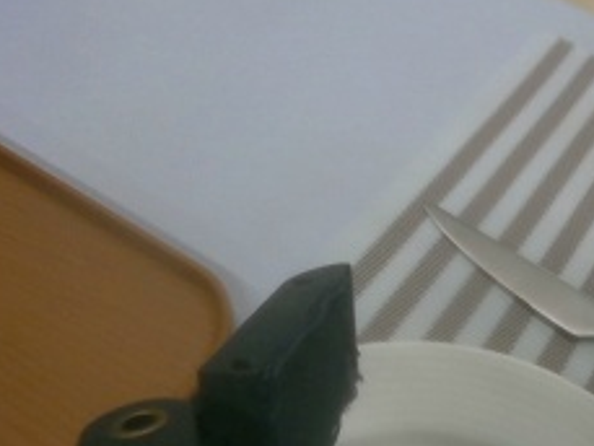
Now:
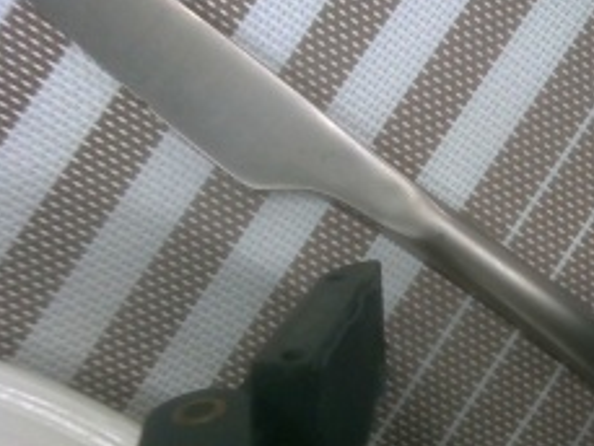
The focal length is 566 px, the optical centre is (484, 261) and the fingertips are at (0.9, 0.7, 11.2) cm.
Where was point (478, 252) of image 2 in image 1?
out of view
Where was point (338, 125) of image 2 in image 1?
out of view
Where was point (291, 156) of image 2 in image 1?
[590, 322]
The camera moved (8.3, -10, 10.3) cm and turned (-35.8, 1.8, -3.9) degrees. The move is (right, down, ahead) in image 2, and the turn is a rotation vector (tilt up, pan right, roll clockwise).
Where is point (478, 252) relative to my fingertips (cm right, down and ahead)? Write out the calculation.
In image 1: out of view, so can't triangulate
Depth ≈ 12.4 cm
Right of the camera = (x − centre x) × depth / focal length = (478 − 484) × 12.4 / 566 = -0.1 cm
Down from the camera = (y − centre y) × depth / focal length = (252 − 261) × 12.4 / 566 = -0.2 cm
Offset = (right, down, depth) − fingertips = (-0.1, -0.2, 12.4) − (0.9, 0.7, 11.2) = (-1.0, -0.9, 1.2) cm
Between the fingers? maybe
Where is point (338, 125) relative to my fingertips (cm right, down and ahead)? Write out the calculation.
In image 1: out of view, so can't triangulate
Depth ≈ 11.8 cm
Right of the camera = (x − centre x) × depth / focal length = (338 − 484) × 11.8 / 566 = -3.0 cm
Down from the camera = (y − centre y) × depth / focal length = (125 − 261) × 11.8 / 566 = -2.8 cm
Offset = (right, down, depth) − fingertips = (-3.0, -2.8, 11.8) − (0.9, 0.7, 11.2) = (-3.9, -3.5, 0.6) cm
Between the fingers? no
